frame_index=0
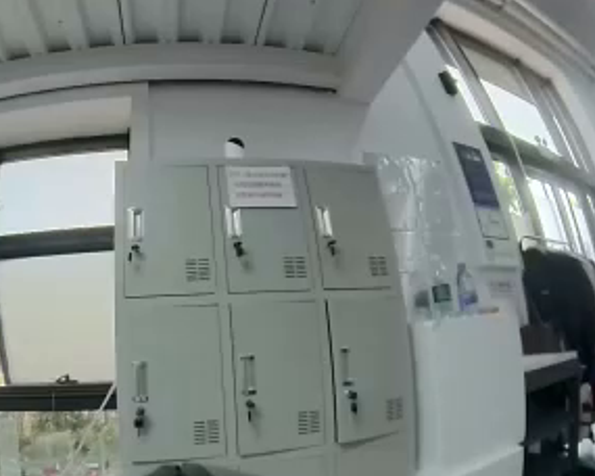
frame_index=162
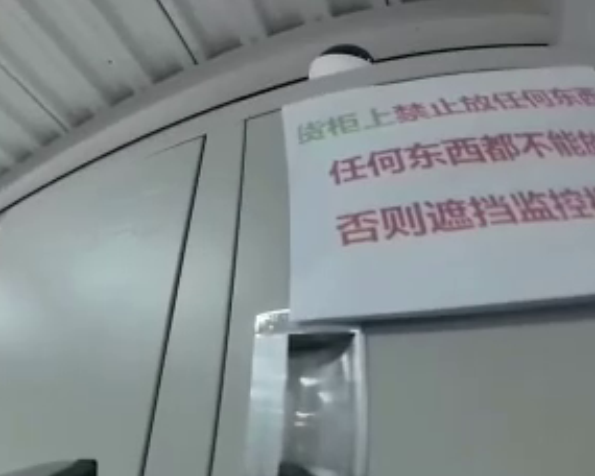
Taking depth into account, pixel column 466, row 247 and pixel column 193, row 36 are 1307 millimetres apart.
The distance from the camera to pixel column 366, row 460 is 90 millimetres.
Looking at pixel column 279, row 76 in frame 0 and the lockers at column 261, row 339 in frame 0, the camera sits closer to the lockers at column 261, row 339 in frame 0.
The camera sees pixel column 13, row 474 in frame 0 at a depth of 867 millimetres.
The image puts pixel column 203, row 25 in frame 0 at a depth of 1601 millimetres.
